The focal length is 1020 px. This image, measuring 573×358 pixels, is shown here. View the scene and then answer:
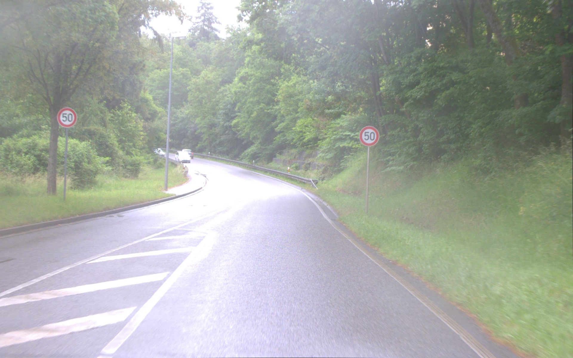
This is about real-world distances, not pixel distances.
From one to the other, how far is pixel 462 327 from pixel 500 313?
50cm

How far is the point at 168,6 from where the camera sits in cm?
3677

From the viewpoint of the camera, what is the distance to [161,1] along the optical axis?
36.9 metres

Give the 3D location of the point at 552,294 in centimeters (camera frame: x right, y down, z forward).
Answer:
(288, 127, 1098)

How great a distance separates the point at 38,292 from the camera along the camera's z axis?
12145 millimetres

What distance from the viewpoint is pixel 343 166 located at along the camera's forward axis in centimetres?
7321

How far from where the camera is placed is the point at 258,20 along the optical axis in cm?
5670

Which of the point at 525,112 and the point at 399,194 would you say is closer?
the point at 525,112

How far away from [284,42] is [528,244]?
37958mm

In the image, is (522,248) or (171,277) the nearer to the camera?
(171,277)

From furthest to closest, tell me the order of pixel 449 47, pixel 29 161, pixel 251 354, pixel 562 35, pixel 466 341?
pixel 449 47 > pixel 29 161 > pixel 562 35 > pixel 466 341 > pixel 251 354

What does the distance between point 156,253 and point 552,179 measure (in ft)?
32.9

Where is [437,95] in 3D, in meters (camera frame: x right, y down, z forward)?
(6.34, -3.28, 42.32)

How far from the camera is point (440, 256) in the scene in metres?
14.9

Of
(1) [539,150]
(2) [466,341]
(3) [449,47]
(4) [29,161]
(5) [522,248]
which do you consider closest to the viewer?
(2) [466,341]

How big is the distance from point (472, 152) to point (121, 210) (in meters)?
17.2

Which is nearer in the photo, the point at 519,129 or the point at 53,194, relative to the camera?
the point at 519,129

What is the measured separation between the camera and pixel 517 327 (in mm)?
9279

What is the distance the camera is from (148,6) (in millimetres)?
36839

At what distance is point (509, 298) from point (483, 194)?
1915 cm

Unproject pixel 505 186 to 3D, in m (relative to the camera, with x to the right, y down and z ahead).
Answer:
(5.98, 0.31, 27.69)

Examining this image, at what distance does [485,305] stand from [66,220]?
17134 mm

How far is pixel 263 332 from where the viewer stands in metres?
9.27
